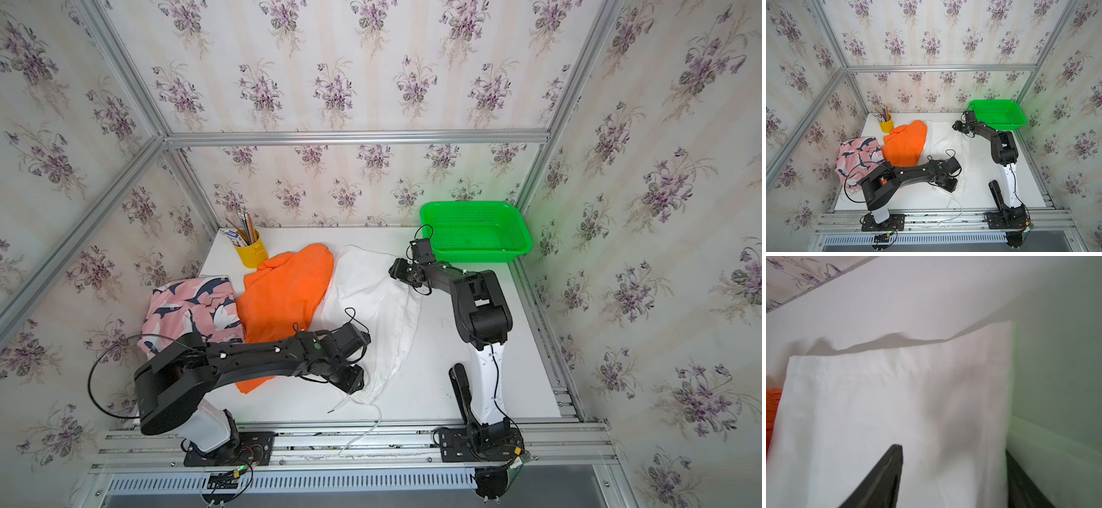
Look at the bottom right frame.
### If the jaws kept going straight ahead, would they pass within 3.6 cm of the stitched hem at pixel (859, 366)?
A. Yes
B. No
B. No

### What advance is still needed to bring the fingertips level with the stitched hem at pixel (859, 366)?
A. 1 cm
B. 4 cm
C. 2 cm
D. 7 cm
D. 7 cm

